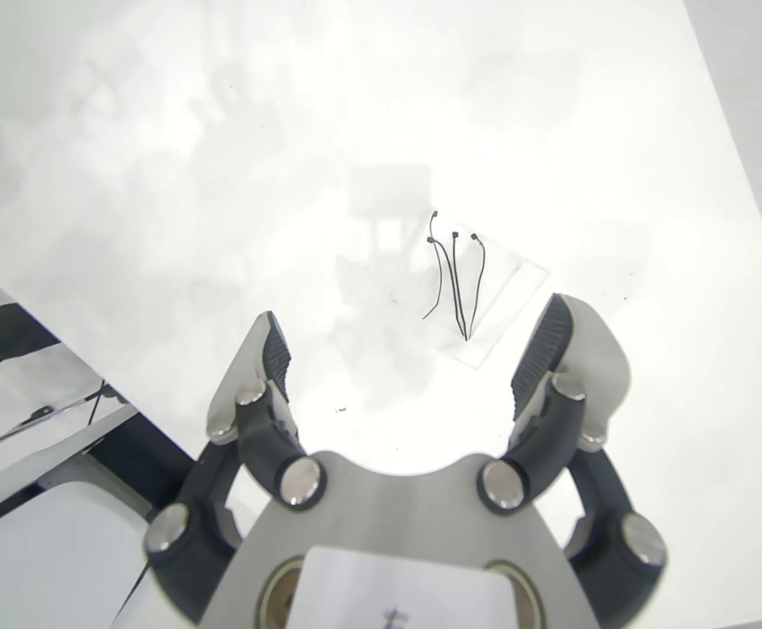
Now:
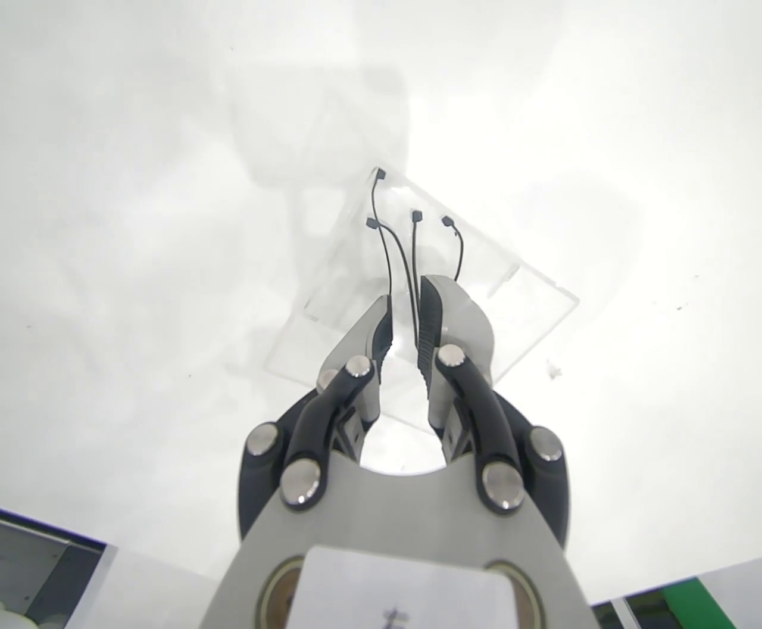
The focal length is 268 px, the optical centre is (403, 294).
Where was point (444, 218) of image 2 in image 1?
[472, 234]
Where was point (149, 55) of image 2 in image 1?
[328, 166]
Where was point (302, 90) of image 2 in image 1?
[395, 175]
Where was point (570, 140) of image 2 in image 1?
[546, 188]
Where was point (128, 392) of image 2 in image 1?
hidden
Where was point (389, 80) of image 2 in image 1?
[439, 167]
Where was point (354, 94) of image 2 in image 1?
[421, 174]
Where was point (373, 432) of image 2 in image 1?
[426, 394]
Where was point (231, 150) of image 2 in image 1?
[358, 205]
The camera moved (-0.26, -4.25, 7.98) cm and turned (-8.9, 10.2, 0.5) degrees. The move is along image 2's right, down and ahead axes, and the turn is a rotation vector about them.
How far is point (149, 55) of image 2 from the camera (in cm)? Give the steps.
Same point in image 1: (328, 166)
Lens distortion: small
Corrected for the turn = (328, 166) rotated by (8.9, -10.2, -0.5) degrees = (261, 99)
Parallax in x = 261 - 149 = 112 px
Pixels from centre = 261 - 403 = -142 px
Depth = (focal length * move right - pixels from centre * move ahead) / parallax = (268 * (-0.26) - (-142) * 7.98) / 112 = (-69.68 - (-1133.16)) / 112 = 1063.48 / 112 = 9.5 cm
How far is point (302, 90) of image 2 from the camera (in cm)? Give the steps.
Same point in image 1: (395, 175)
Lens distortion: small
Corrected for the turn = (395, 175) rotated by (8.9, -10.2, -0.5) degrees = (342, 118)
Parallax in x = 342 - 302 = 40 px
Pixels from centre = 342 - 403 = -61 px
Depth = (focal length * move right - pixels from centre * move ahead) / parallax = (268 * (-0.26) - (-61) * 7.98) / 40 = (-69.68 - (-486.78)) / 40 = 417.1 / 40 = 10.4 cm
